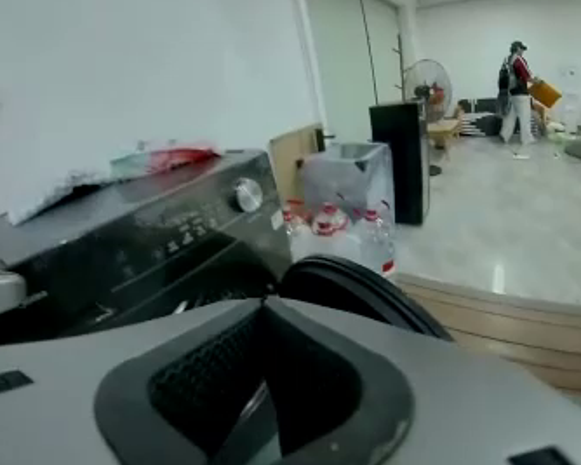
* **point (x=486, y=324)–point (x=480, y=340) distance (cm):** 11.6
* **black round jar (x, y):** no black round jar in this image
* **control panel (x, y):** (x=143, y=235)
